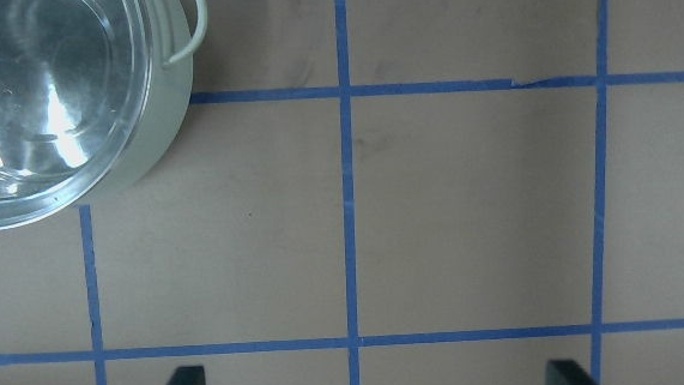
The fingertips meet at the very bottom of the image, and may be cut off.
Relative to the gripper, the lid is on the left.
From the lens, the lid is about forty-five centimetres away.
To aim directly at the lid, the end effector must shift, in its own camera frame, up.
